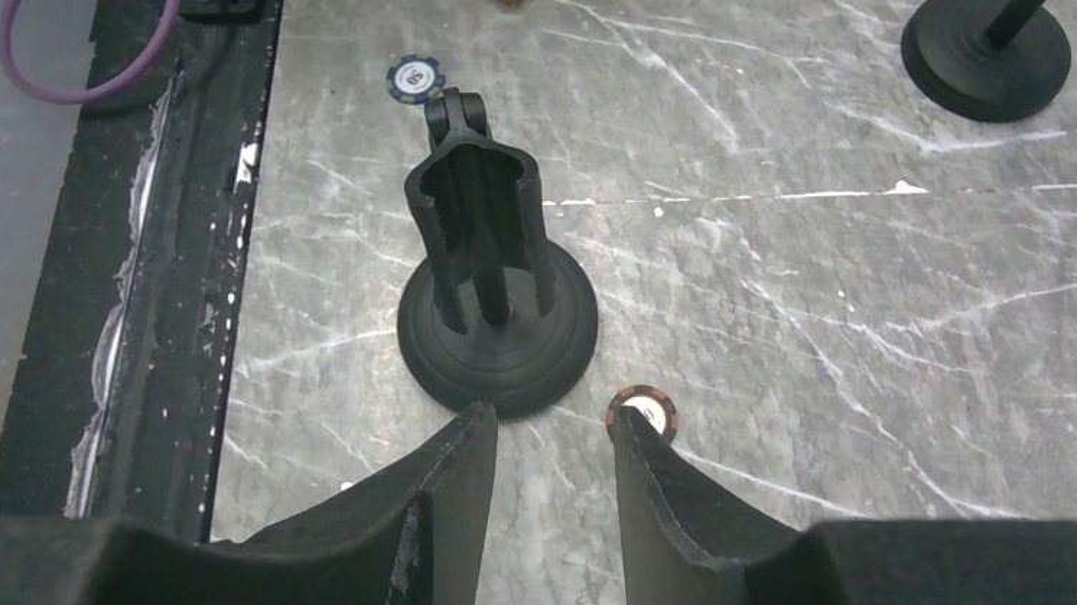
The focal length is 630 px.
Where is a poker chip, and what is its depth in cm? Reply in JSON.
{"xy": [416, 75], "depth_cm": 42.5}
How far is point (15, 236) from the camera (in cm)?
38.0
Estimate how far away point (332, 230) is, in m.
0.39
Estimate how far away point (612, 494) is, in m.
0.34
